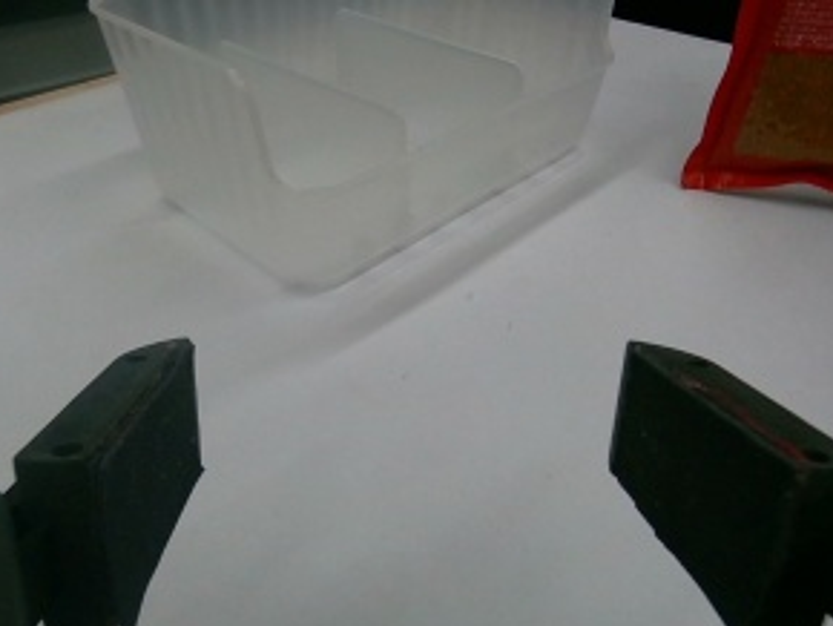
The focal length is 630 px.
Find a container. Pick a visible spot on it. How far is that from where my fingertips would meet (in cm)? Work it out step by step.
Where the fingertips would meet: pixel (401, 386), depth ≈ 11.4 cm
Container: pixel (340, 116), depth ≈ 26.9 cm
Forward = object depth - fingertip depth = 26.9 - 11.4 = 15.5 cm
Right of the fingertips ≈ -1.3 cm
Down from the fingertips ≈ -10.6 cm
Straight-line distance = √(forward² + right² + down²) = √(15.5² + (-1.3)² + (-10.6)²) = 18.8 cm
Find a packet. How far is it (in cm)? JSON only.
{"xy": [831, 116], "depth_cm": 29.1}
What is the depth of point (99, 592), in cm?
6.9
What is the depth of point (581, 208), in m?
0.312
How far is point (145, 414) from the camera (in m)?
0.079
